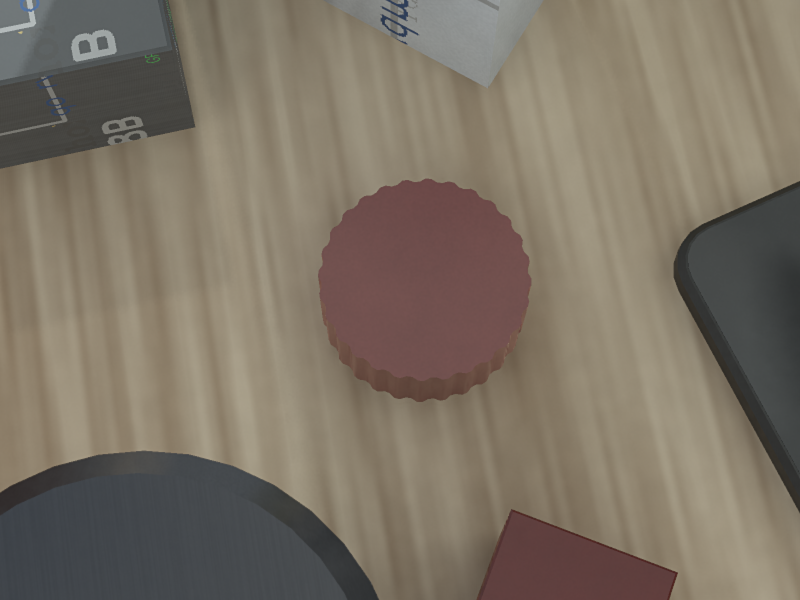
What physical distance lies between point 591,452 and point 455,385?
0.033 meters

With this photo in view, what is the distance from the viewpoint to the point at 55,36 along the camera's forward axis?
0.305 m

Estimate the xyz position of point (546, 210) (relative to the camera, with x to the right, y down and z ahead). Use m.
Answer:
(0.033, -0.020, 0.336)

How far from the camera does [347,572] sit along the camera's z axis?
204mm

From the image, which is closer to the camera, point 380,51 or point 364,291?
point 364,291

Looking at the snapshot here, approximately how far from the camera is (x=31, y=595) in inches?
7.91

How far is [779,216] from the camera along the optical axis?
0.327 m

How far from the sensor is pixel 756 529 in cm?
31.4

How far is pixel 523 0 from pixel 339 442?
105 millimetres

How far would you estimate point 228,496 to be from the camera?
0.673 ft

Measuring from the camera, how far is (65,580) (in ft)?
0.661

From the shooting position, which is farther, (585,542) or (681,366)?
(681,366)

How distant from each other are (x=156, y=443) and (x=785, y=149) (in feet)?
0.512

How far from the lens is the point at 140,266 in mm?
332

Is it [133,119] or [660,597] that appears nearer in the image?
[660,597]

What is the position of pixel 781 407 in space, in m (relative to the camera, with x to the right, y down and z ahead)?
(0.080, 0.023, 0.314)

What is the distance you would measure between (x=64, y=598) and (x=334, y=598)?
36 millimetres

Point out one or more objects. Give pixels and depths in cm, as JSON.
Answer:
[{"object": "cap", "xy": [424, 289], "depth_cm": 31.2}]
